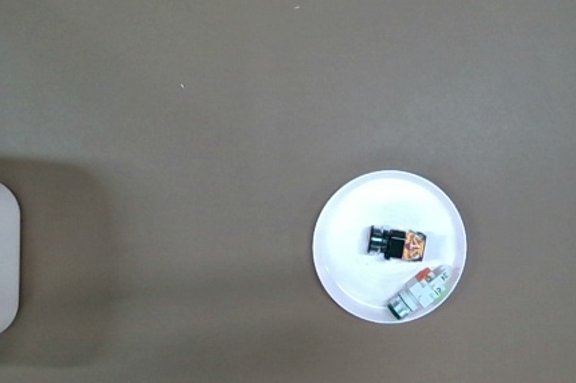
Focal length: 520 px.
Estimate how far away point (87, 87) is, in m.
0.626
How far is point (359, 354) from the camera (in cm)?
64.9
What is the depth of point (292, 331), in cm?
64.7
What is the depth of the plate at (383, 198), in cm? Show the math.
Actual size: about 18.6 cm
Opposite edges: (315, 228), (464, 265)
Size in pixels = sqrt((464 - 315)^2 + (265 - 228)^2) = 154 px
Depth = focal length * actual size / size in pixels = 520 * 18.6 / 154 = 62.8 cm
